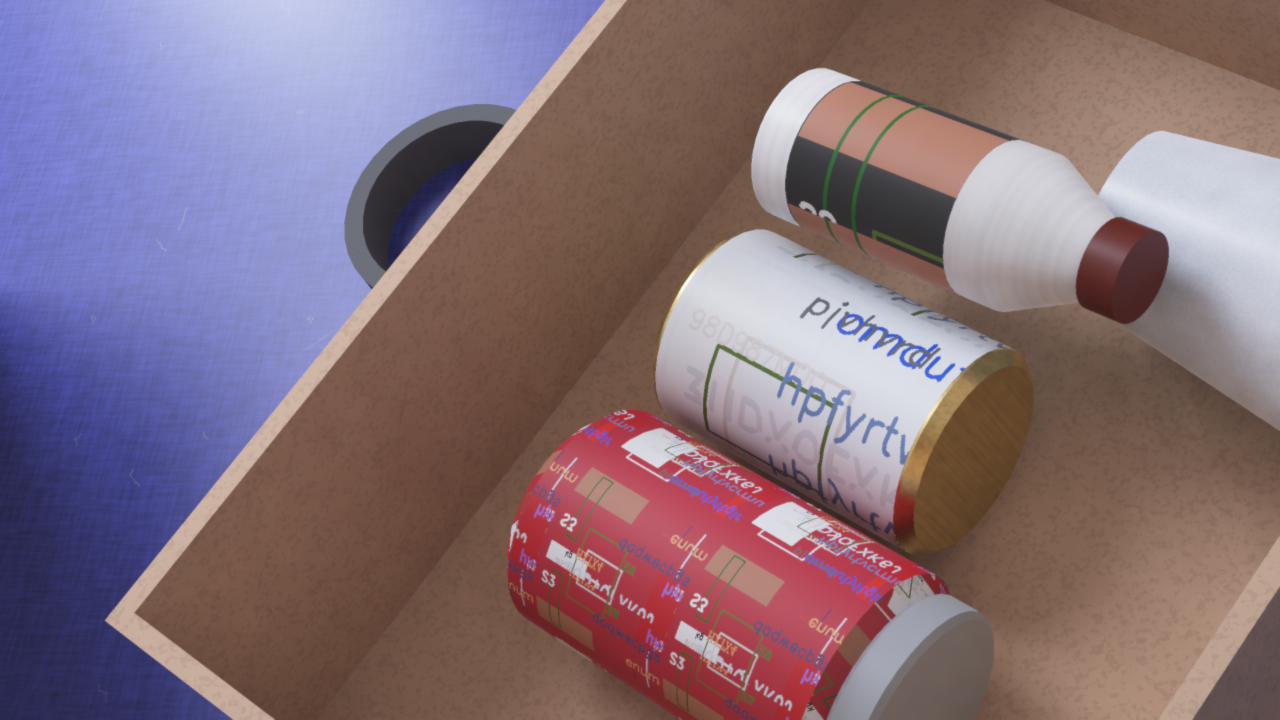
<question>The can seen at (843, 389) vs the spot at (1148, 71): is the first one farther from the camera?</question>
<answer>no</answer>
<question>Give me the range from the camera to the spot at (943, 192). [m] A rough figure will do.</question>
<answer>Along the camera's viewing axis, the spot at (943, 192) is 0.67m out.</answer>
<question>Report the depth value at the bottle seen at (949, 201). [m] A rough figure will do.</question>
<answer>Along the camera's viewing axis, the bottle seen at (949, 201) is 0.67m out.</answer>
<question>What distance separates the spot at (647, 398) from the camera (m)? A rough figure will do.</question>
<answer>The spot at (647, 398) appears at a camera distance of 0.80m.</answer>
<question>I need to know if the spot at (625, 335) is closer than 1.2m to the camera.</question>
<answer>yes</answer>
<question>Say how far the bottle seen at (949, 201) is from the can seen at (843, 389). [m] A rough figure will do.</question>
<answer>The 3D distance between the bottle seen at (949, 201) and the can seen at (843, 389) comes to 0.07m.</answer>
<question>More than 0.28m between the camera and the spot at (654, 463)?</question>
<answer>yes</answer>
